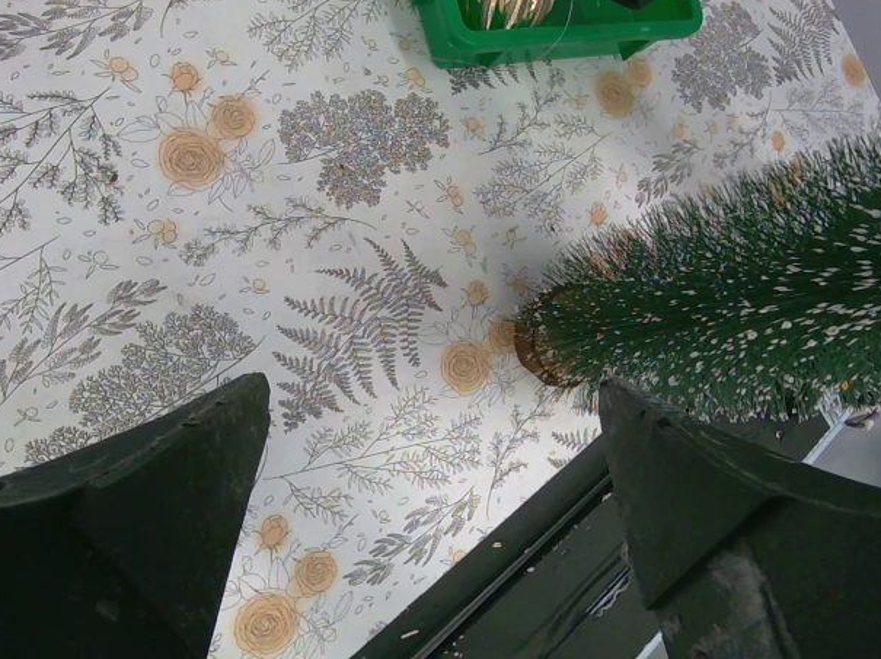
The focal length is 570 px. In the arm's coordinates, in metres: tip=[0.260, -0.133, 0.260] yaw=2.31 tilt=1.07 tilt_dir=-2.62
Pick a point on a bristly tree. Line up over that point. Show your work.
Bristly tree: at (747, 301)
Going straight down, the gripper lands at: (293, 398)
Error right in the picture: about 0.145 m
Error up in the picture: about 0.039 m
Picture right, in the arm's axes = (cos(yaw), sin(yaw)) = (cos(2.31), sin(2.31)) = (-0.674, 0.739)
Picture up, in the arm's axes = (-sin(yaw), cos(yaw)) = (-0.739, -0.674)
Move = error right * picture right + error up * picture up = 0.145 * (-0.674, 0.739) + 0.039 * (-0.739, -0.674) = (-0.127, 0.081) m
Target = tip + move = (0.260, -0.133) + (-0.127, 0.081) = (0.133, -0.052) m
Length of the move = sqrt((-0.127)^2 + 0.081^2) = 0.151 m
Lined up before the move (within 0.02 m)? 0.151 >= 0.02, so no
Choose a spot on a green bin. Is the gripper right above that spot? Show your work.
Green bin: at (605, 26)
Going straight down, the gripper lands at: (293, 398)
Error right in the picture: about 0.210 m
Error up in the picture: about 0.289 m
Picture right, in the arm's axes = (cos(yaw), sin(yaw)) = (cos(2.31), sin(2.31)) = (-0.674, 0.739)
Picture up, in the arm's axes = (-sin(yaw), cos(yaw)) = (-0.739, -0.674)
Move = error right * picture right + error up * picture up = 0.210 * (-0.674, 0.739) + 0.289 * (-0.739, -0.674) = (-0.355, -0.040) m
Target = tip + move = (0.260, -0.133) + (-0.355, -0.040) = (-0.095, -0.173) m
Length of the move = sqrt((-0.355)^2 + (-0.040)^2) = 0.357 m
Lined up (within 0.02 m)? 0.357 >= 0.02, so no
